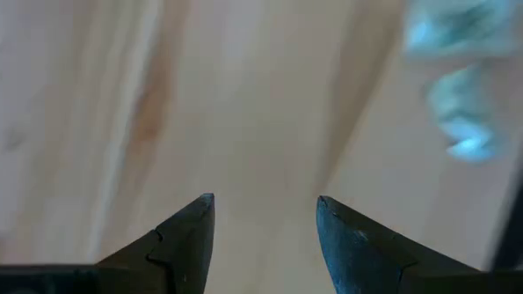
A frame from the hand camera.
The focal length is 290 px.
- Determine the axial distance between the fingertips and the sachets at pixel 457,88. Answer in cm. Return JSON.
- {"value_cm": 6.8}
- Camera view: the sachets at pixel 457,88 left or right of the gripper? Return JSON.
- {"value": "right"}
